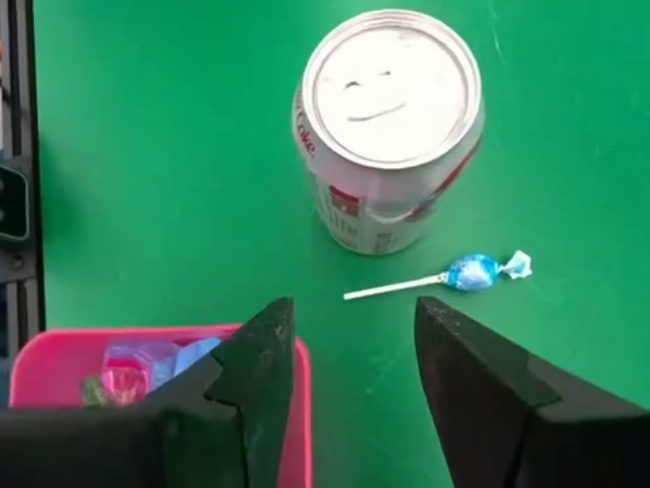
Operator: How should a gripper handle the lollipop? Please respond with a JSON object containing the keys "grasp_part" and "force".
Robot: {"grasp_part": "stick", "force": "gentle"}
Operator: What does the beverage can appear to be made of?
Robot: Thin metal, likely aluminum
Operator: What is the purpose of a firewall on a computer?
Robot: A firewall monitors network traffic and blocks unauthorized connections.
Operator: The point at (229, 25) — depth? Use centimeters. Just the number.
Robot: 28.4
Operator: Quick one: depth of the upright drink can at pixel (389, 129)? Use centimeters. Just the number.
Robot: 13.0
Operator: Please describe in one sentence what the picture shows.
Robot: Two dark gripper fingers are positioned above a green surface holding an upright Coke can, a blue-wrapped lollipop and a pink bin with wrapped items inside.
